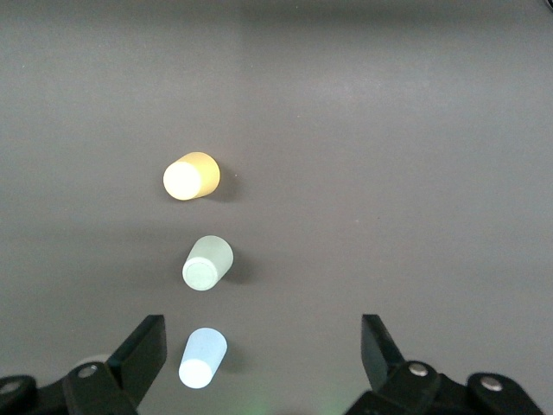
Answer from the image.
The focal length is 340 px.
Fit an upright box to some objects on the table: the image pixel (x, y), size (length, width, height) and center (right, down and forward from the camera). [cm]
- yellow cylinder: [195, 175]; [6.5, 6.4, 8.8]; [-12.8, -5.3, 52.5] cm
- light blue cylinder: [206, 348]; [6.3, 5.7, 9.3]; [-12.7, 26.2, 59.3] cm

